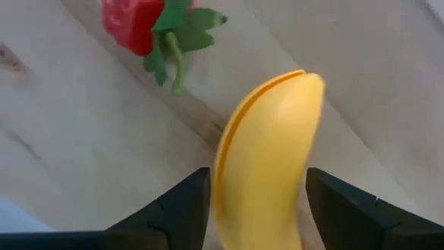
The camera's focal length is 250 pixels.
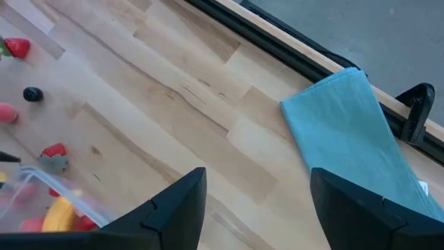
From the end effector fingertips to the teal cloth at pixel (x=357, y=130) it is 26.2 centimetres.
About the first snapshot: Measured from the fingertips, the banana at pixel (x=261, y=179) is 1.7 centimetres away.
